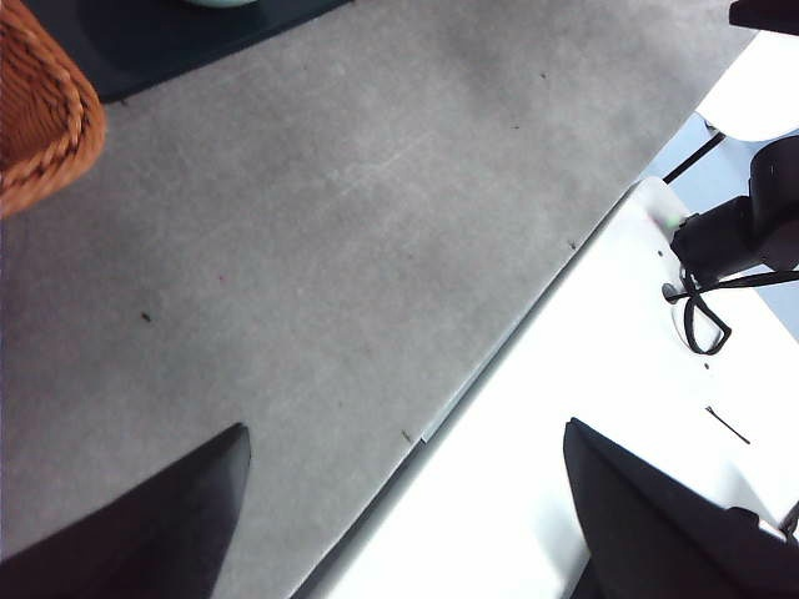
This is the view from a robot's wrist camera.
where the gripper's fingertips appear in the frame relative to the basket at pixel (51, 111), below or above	below
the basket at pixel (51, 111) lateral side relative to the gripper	left
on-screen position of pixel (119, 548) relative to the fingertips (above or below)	below
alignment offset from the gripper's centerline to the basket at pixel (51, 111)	left by 0.154 metres, then up by 0.061 metres
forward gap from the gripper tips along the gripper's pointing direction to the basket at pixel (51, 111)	0.152 metres
